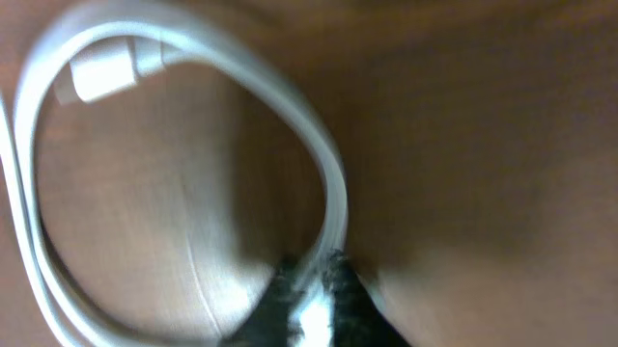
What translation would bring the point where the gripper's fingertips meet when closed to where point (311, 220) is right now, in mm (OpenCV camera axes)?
(2, -20, 2)

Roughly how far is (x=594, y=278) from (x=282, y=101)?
0.371 feet

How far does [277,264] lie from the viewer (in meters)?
0.10

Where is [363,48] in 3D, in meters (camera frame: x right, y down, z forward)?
(0.016, -0.034, 0.086)

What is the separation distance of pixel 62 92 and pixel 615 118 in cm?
15.9

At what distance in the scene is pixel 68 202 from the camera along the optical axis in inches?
3.86

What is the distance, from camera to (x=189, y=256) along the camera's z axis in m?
0.10

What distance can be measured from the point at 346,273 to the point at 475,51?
7.0 centimetres

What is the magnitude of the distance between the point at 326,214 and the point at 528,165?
0.06 meters

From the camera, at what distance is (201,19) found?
8.5 centimetres

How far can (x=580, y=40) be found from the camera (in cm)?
8.4

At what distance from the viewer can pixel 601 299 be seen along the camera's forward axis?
10.1cm

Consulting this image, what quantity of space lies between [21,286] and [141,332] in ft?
0.14

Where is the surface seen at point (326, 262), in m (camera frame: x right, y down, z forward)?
(0.007, 0.029, 0.099)

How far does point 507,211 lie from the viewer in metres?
0.10

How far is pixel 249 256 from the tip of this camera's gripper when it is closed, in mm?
20

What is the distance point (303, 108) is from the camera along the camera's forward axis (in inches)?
3.52

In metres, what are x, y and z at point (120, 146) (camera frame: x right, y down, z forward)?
(-0.056, -0.008, 0.094)

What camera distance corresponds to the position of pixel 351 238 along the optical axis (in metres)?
0.10

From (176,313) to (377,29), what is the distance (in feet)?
0.36

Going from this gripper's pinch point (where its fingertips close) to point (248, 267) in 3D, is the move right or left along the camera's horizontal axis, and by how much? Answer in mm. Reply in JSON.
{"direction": "left", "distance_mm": 19}

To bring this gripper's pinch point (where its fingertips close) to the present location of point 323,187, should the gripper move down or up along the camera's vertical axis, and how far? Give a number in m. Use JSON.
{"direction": "up", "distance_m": 0.030}
